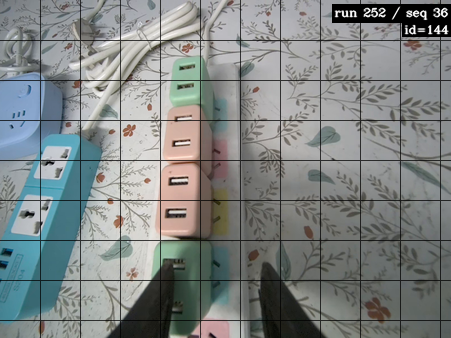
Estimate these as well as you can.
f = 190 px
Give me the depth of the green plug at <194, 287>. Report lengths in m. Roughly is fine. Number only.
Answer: 0.10
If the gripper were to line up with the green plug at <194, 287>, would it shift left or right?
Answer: left
